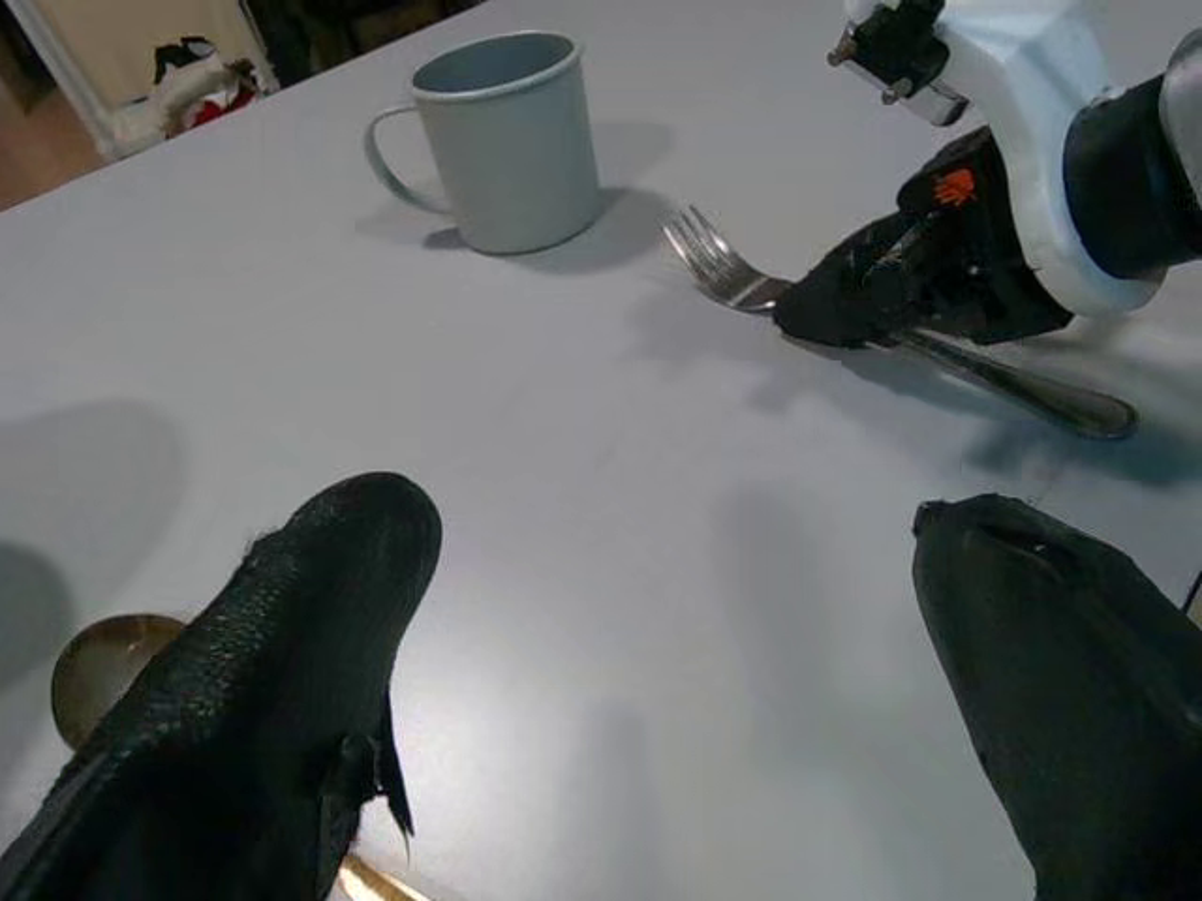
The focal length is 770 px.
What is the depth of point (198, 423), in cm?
31.4
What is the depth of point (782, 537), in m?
0.226
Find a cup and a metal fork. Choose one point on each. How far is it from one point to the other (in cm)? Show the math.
Cup: pixel (498, 102), depth ≈ 31.7 cm
Metal fork: pixel (727, 280), depth ≈ 32.0 cm
Gap in the image plane ≈ 12.1 cm
Depth gap = 32.0 - 31.7 = 0.3 cm
Distance = √(gap in the image plane² + depth gap²) = √(12.1² + 0.3²) = 12.1 cm
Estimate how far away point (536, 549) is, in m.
0.239
